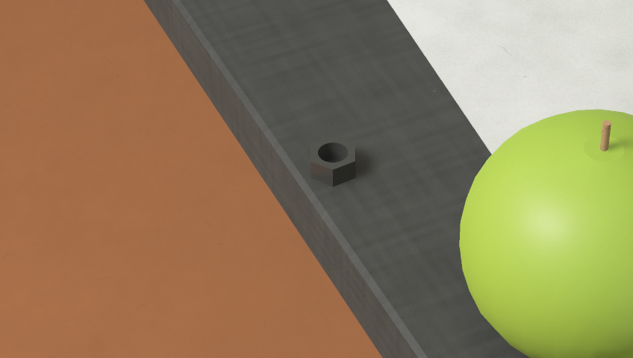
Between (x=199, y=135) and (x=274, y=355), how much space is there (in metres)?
0.334

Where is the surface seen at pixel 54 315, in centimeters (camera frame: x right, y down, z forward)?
(-25.7, 13.4, 179.9)

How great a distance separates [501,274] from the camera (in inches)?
21.65

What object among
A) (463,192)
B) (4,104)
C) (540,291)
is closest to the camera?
(540,291)

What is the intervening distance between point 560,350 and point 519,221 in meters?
0.042

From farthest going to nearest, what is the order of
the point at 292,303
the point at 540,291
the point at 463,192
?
the point at 292,303
the point at 463,192
the point at 540,291

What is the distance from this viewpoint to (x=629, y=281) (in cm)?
53.6

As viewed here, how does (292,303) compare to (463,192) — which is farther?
(292,303)

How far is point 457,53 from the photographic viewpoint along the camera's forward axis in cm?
70.9

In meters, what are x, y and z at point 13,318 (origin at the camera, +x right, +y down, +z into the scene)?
(-0.297, 0.136, 1.798)

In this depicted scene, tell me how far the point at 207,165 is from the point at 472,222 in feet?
4.612

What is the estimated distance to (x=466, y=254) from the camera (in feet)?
1.860

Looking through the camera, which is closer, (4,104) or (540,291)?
(540,291)

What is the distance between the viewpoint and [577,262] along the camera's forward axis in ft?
1.757

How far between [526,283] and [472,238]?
0.026 metres

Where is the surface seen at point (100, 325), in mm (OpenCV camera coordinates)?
(-211, 143, 1788)

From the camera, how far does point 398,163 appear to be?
0.663 metres

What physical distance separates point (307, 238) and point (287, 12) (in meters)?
0.108

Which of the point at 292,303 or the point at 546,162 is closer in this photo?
the point at 546,162

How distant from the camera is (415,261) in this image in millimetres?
626

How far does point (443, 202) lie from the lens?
25.49 inches

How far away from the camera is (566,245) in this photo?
1.761 feet

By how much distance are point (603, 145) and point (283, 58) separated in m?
0.193
